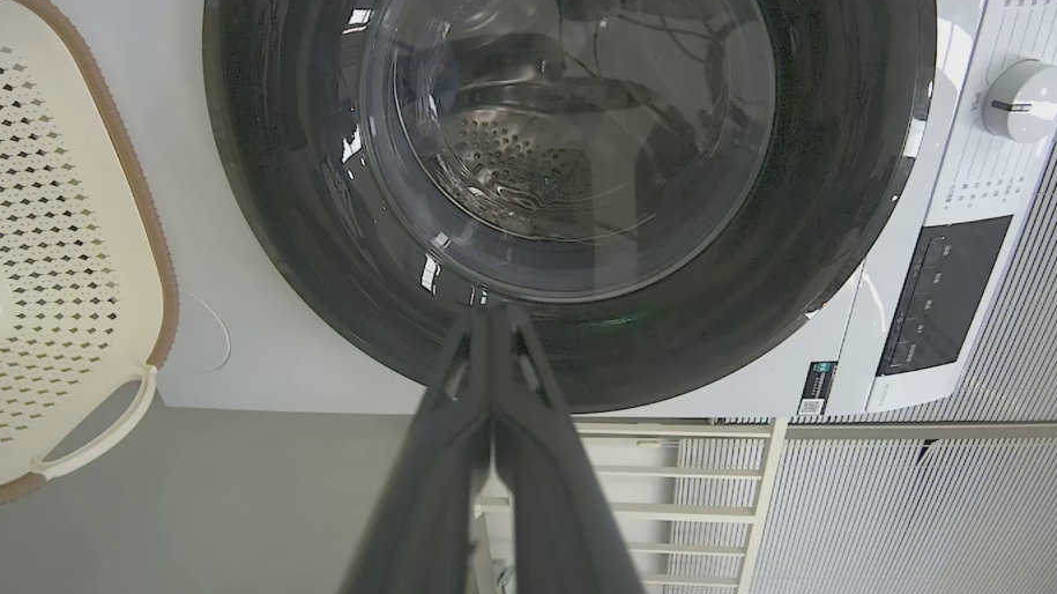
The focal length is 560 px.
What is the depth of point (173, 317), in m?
0.436
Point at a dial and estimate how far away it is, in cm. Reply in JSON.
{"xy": [1029, 98], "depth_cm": 32.8}
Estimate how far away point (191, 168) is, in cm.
43.1
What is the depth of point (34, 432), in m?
0.349
